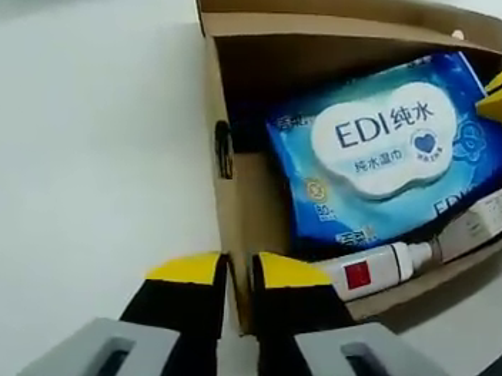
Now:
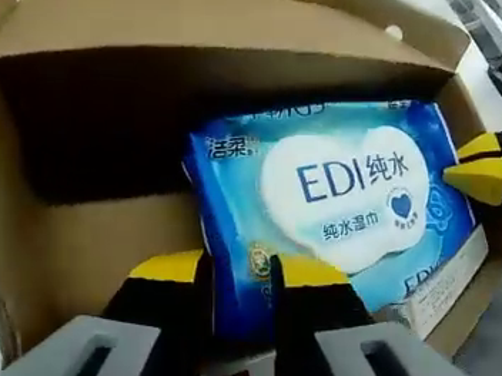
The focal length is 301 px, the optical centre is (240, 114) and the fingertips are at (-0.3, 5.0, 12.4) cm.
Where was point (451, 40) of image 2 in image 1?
[498, 30]
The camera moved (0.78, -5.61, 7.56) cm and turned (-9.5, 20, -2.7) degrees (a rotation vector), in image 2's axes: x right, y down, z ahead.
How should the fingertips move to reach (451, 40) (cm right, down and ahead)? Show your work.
Match in image 1: (498, 30)
Lens distortion: too large to triangulate
Depth ≈ 20.7 cm
Right of the camera ≈ 18.1 cm
Down from the camera ≈ -6.4 cm
From the fingertips = (right, down, depth) - fingertips = (18.1, -6.4, 20.7) - (-0.3, 5.0, 12.4) = (18.4, -11.4, 8.3) cm
Between the fingers? no
